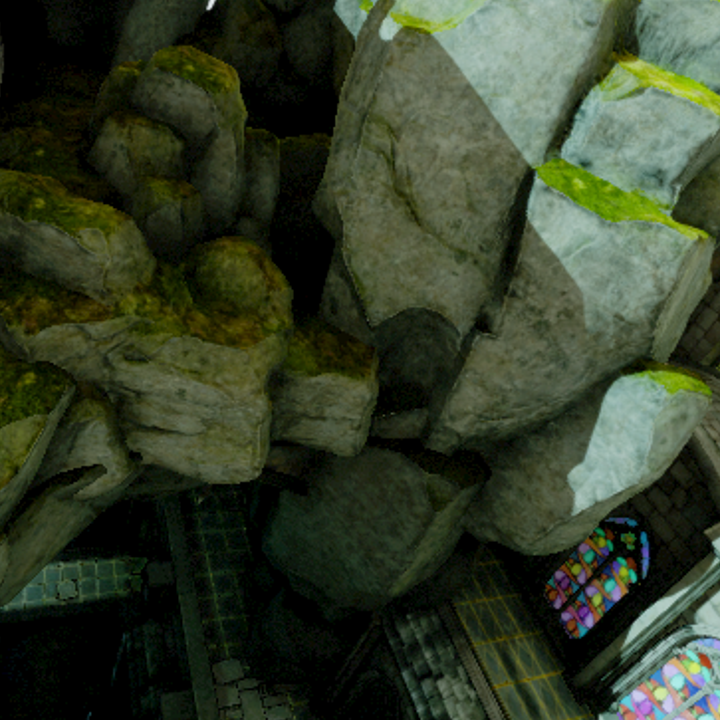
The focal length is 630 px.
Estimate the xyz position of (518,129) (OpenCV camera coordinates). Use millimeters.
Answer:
(2746, -4105, 11263)

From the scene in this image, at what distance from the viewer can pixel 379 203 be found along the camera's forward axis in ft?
39.9

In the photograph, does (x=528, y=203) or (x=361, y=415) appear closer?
(x=528, y=203)

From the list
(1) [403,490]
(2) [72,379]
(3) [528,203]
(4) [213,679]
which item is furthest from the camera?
(4) [213,679]

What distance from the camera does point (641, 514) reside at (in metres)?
17.2

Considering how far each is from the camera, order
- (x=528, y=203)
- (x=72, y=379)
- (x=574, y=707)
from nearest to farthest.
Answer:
(x=72, y=379) < (x=528, y=203) < (x=574, y=707)

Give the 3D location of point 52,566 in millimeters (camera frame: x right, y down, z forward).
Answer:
(-14713, 9707, 29778)

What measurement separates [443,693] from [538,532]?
21.2ft

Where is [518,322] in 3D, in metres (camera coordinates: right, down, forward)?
(2.84, -0.76, 12.15)

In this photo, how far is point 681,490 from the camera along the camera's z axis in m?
16.3

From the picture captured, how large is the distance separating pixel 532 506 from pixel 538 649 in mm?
6687

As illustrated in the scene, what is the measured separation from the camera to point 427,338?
44.3 feet

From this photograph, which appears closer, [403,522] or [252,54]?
[403,522]

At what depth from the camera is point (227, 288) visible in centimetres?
1251

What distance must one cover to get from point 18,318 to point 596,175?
33.1 feet

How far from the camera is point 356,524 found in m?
15.4

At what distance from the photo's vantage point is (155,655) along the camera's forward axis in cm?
2331

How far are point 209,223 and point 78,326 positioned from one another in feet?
14.7

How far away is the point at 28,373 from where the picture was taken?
31.6 feet

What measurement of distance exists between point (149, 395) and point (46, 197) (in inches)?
161

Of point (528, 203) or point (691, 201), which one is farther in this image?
point (691, 201)

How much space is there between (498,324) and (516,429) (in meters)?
2.59

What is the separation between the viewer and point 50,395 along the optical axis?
948cm
